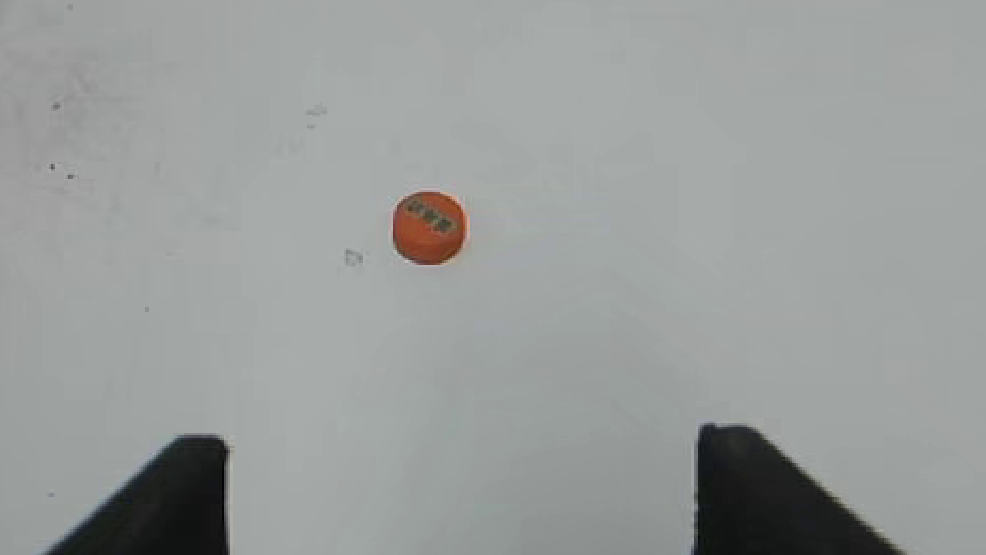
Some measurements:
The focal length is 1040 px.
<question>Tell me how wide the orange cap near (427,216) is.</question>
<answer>3 centimeters</answer>
